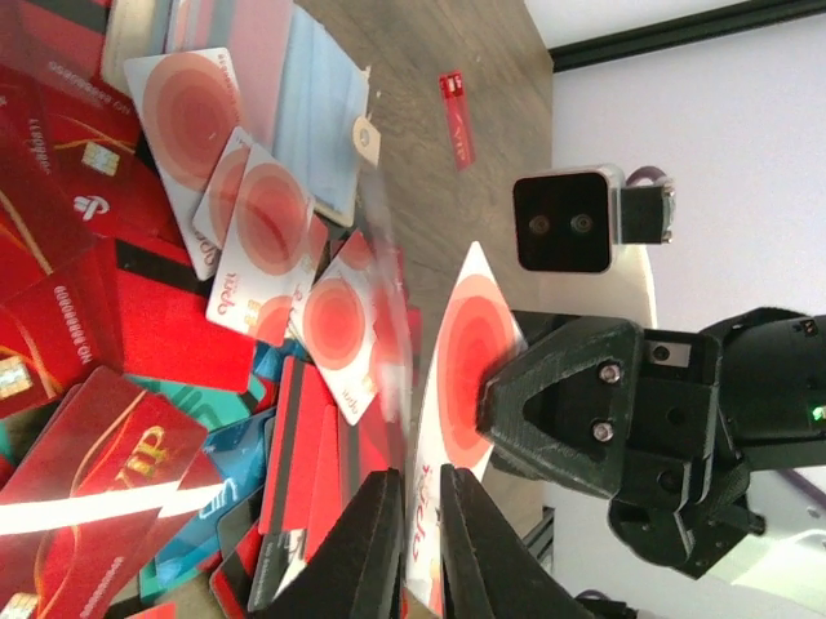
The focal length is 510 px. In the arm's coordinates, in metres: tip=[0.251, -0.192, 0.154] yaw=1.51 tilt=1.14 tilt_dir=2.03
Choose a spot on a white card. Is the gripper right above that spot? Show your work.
White card: at (185, 93)
Spot straight below the gripper: (46, 434)
Offset right in the image ≈ 0.044 m
Offset up in the image ≈ 0.127 m
Image right, in the arm's axes = (cos(yaw), sin(yaw)) = (cos(1.51), sin(1.51)) = (0.061, 0.998)
Image up, in the arm's axes = (-sin(yaw), cos(yaw)) = (-0.998, 0.061)
Move = offset right × image right + offset up × image up = 0.044 × (0.061, 0.998) + 0.127 × (-0.998, 0.061) = (-0.124, 0.052) m
Target = tip + move = (0.251, -0.192) + (-0.124, 0.052) = (0.127, -0.140) m
Length of the move = √((-0.124)² + 0.052²) = 0.134 m
Lined up (within 0.02 m)? 0.134 ≥ 0.02, so no
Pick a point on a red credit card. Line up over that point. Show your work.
Red credit card: at (452, 83)
Spot straight below the gripper: (46, 434)
Offset right in the image ≈ 0.327 m
Offset up in the image ≈ 0.257 m
Image right, in the arm's axes = (cos(yaw), sin(yaw)) = (cos(1.51), sin(1.51)) = (0.061, 0.998)
Image up, in the arm's axes = (-sin(yaw), cos(yaw)) = (-0.998, 0.061)
Move = offset right × image right + offset up × image up = 0.327 × (0.061, 0.998) + 0.257 × (-0.998, 0.061) = (-0.237, 0.342) m
Target = tip + move = (0.251, -0.192) + (-0.237, 0.342) = (0.014, 0.150) m
Length of the move = √((-0.237)² + 0.342²) = 0.416 m
Already lined up (within 0.02 m)? 0.416 ≥ 0.02, so no
